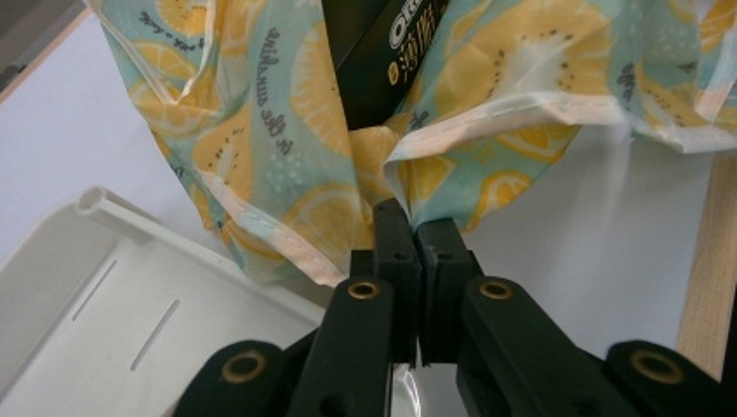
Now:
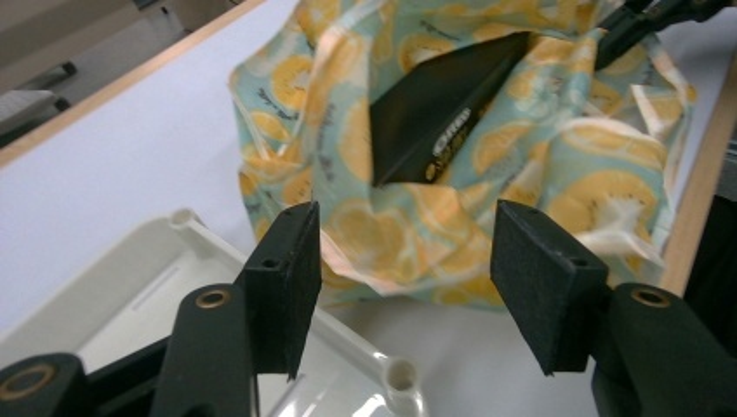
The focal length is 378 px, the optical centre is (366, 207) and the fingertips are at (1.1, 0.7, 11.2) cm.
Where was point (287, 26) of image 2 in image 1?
out of view
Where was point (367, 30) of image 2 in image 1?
out of view
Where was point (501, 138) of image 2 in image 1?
[474, 15]
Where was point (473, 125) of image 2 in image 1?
[442, 7]
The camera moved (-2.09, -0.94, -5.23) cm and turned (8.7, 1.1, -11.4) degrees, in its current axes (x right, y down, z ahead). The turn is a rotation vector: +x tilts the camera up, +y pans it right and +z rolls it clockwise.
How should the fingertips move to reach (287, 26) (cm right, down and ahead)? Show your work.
Same point in image 1: out of view, so can't triangulate
Estimated depth ≈ 24.7 cm
Right of the camera = (x - centre x) * depth / focal length = (287 - 366) * 24.7 / 378 = -5.2 cm
Down from the camera = (y - centre y) * depth / focal length = (26 - 207) * 24.7 / 378 = -11.8 cm
Offset = (right, down, depth) - fingertips = (-5.2, -11.8, 24.7) - (1.1, 0.7, 11.2) = (-6.3, -12.5, 13.5) cm
Between the fingers? no
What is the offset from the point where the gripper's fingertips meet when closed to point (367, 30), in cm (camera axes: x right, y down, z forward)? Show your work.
Same point in image 1: out of view, so can't triangulate
Estimated depth ≈ 22.2 cm
Right of the camera = (x - centre x) * depth / focal length = (367 - 366) * 22.2 / 378 = 0.1 cm
Down from the camera = (y - centre y) * depth / focal length = (30 - 207) * 22.2 / 378 = -10.4 cm
Offset = (right, down, depth) - fingertips = (0.1, -10.4, 22.2) - (1.1, 0.7, 11.2) = (-1.0, -11.1, 11.0) cm
Between the fingers? no
